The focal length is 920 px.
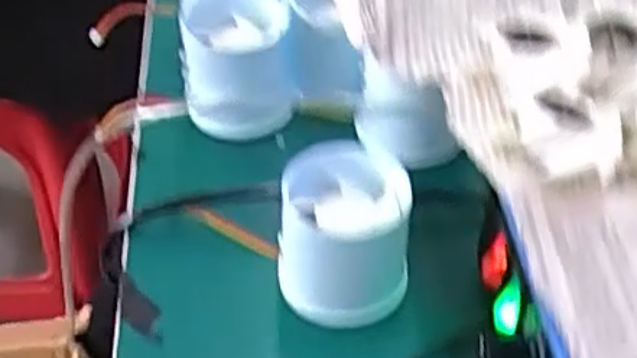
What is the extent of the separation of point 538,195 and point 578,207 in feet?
0.056

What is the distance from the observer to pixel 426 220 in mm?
435

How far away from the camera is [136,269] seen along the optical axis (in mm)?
410

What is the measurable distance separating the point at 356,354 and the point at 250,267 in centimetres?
6.5

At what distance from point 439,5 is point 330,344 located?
0.480 feet

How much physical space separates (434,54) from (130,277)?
0.536 ft

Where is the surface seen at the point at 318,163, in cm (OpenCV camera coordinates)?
(0.0, -0.6, 38.0)

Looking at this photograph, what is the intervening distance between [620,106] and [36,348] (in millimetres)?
565

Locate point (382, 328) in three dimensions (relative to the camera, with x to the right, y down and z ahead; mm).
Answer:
(27, 62, 382)

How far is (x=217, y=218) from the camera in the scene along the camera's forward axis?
1.377ft

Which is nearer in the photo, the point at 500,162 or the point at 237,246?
the point at 500,162

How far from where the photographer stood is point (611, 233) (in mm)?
304

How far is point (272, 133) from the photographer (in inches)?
18.67

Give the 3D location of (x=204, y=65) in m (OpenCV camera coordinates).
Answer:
(-0.057, -0.056, 0.467)

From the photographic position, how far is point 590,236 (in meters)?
0.299

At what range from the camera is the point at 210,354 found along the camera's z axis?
1.235 feet

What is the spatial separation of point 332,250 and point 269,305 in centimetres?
4.9

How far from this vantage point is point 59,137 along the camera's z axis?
3.387 feet

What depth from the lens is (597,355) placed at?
0.256 meters
